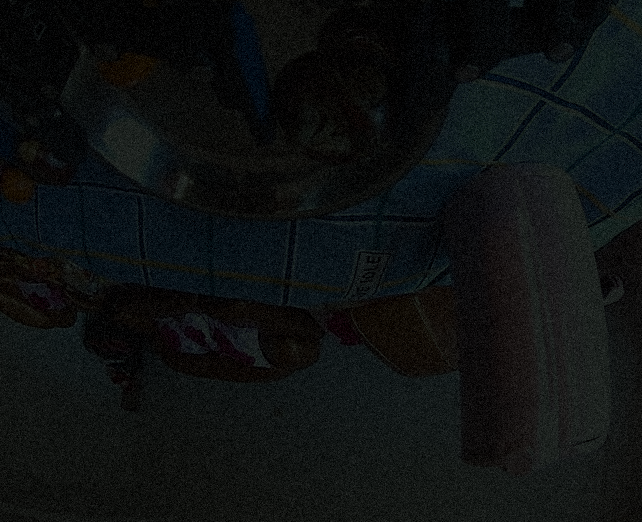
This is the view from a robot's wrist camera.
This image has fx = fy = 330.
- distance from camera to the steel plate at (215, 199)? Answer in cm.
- 24.4 centimeters
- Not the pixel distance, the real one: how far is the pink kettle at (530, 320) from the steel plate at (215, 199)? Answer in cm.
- 22.5 centimeters
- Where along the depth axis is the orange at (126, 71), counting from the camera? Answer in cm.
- 13.2 centimeters
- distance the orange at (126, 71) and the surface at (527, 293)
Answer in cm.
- 23.8 centimeters
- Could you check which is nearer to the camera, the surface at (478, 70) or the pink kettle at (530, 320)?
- the surface at (478, 70)
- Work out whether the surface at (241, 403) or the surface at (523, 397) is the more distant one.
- the surface at (241, 403)
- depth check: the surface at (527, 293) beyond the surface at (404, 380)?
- no
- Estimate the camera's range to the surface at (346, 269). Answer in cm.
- 31.4 centimeters
